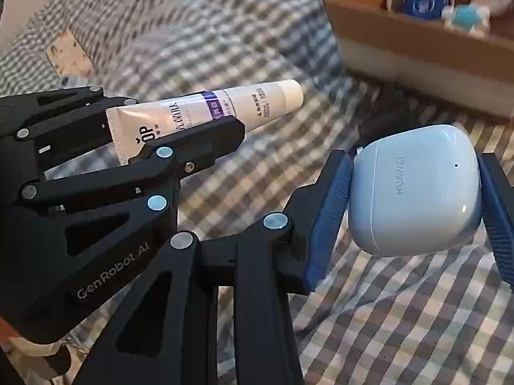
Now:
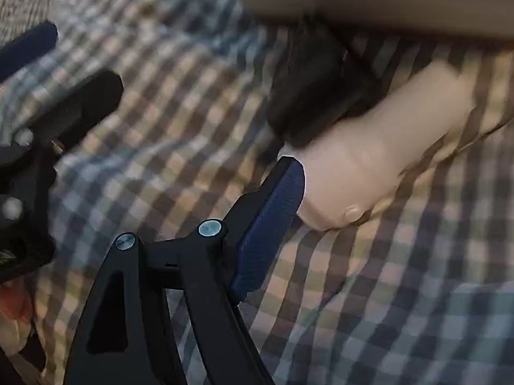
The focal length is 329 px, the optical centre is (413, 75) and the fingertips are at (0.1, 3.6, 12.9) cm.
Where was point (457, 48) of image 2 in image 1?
[471, 118]
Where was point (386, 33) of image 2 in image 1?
[429, 100]
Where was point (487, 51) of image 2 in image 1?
[489, 123]
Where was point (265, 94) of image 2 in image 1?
[346, 122]
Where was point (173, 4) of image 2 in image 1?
[289, 43]
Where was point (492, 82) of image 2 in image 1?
[488, 141]
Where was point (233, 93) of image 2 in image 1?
[326, 117]
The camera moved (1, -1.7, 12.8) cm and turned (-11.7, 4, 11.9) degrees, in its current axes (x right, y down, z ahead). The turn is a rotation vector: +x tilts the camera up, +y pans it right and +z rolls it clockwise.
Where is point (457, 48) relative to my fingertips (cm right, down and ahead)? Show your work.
Same point in image 1: (471, 118)
Lens distortion: small
With the camera's turn undone = (471, 118) rotated by (11.7, -4, -11.9) degrees = (448, 41)
Shift in x = 448 - 457 = -9 px, too small to triangulate
Depth: about 19.6 cm
Right of the camera = (x - centre x) * depth / focal length = (457 - 413) * 19.6 / 329 = 2.6 cm
Down from the camera = (y - centre y) * depth / focal length = (48 - 75) * 19.6 / 329 = -1.6 cm
From the fingertips = (right, down, depth) - fingertips = (2.6, -1.6, 19.6) - (0.1, 3.6, 12.9) = (2.5, -5.2, 6.7) cm
Between the fingers? no
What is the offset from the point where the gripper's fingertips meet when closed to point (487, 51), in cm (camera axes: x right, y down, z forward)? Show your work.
Same point in image 1: (489, 123)
Lens distortion: too large to triangulate
Depth: about 19.4 cm
Right of the camera = (x - centre x) * depth / focal length = (487 - 413) * 19.4 / 329 = 4.4 cm
Down from the camera = (y - centre y) * depth / focal length = (51 - 75) * 19.4 / 329 = -1.4 cm
From the fingertips = (right, down, depth) - fingertips = (4.4, -1.4, 19.4) - (0.1, 3.6, 12.9) = (4.3, -5.0, 6.5) cm
Between the fingers? no
